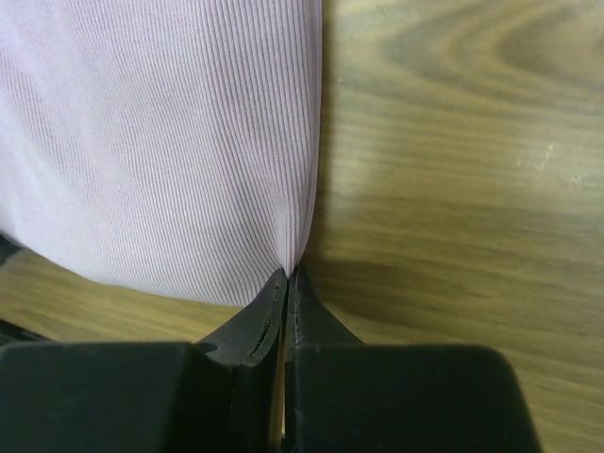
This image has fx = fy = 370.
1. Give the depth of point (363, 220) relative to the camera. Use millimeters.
Somewhere near 129 mm.
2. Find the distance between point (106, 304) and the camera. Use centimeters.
Roughly 22.4 cm from the viewpoint.
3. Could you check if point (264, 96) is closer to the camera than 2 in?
No.
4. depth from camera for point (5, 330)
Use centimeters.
Depth: 30.9 cm.
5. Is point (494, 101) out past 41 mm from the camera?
Yes.
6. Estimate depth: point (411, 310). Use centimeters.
It's roughly 13.7 cm from the lens.
